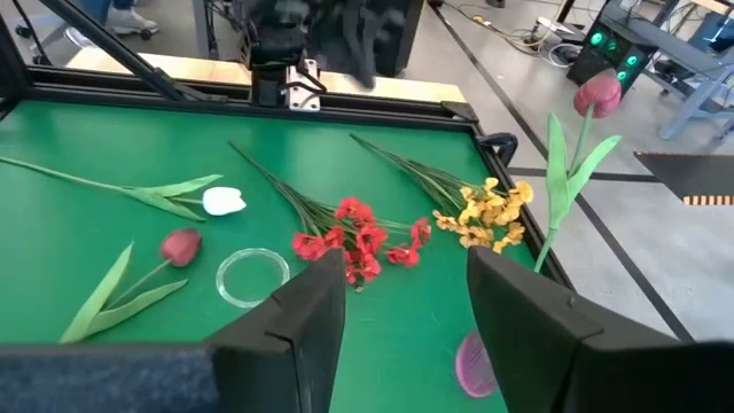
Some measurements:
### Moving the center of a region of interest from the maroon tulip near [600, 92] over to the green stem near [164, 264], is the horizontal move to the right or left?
left

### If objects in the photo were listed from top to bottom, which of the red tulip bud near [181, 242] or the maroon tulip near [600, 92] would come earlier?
the maroon tulip

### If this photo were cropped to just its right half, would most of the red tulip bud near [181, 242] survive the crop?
no

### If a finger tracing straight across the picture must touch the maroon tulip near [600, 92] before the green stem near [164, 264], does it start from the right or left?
right

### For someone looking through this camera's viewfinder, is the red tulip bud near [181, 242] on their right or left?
left

